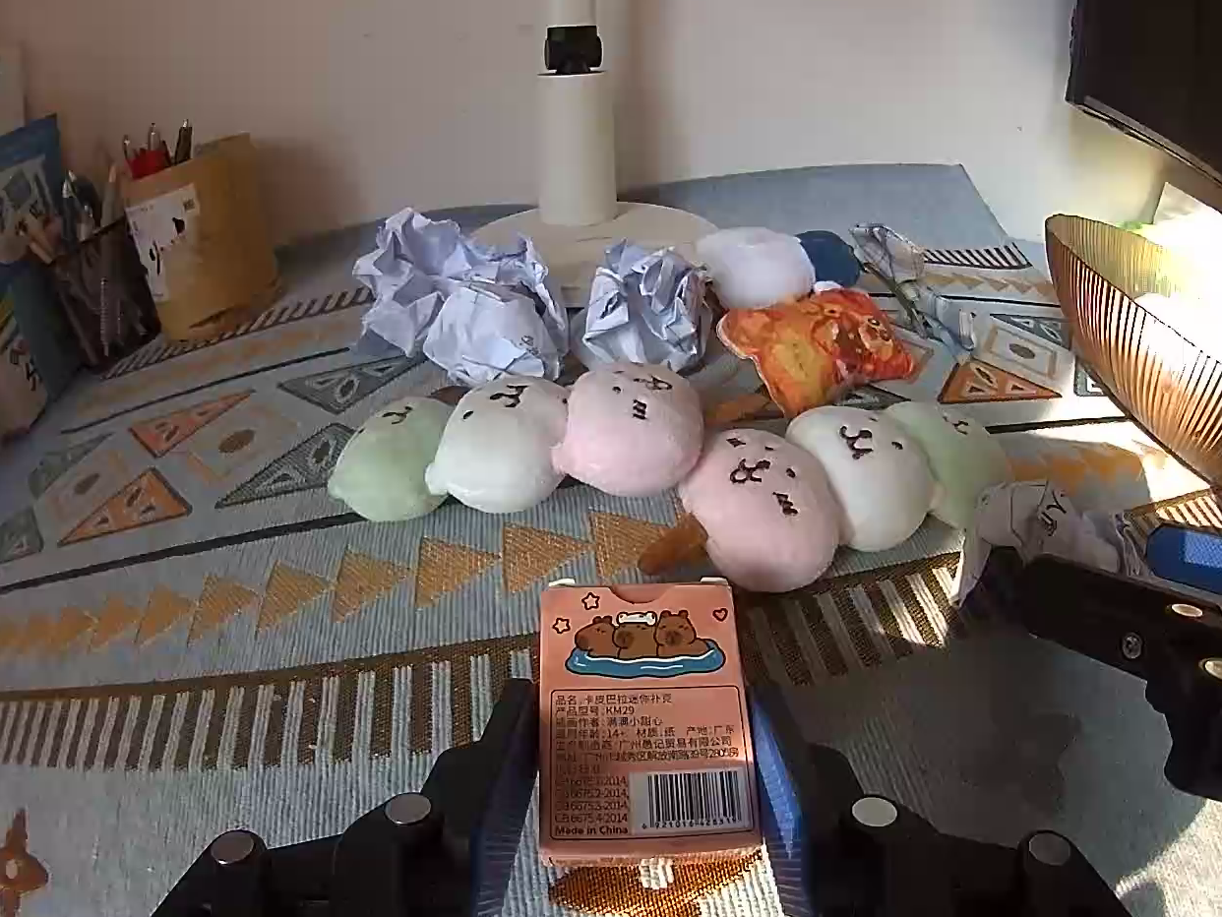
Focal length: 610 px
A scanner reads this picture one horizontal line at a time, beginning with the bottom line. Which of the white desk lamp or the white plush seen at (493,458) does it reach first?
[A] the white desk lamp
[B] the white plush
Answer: B
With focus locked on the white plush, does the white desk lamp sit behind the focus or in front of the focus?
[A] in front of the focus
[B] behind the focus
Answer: B
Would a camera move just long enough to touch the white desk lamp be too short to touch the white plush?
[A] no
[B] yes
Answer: A
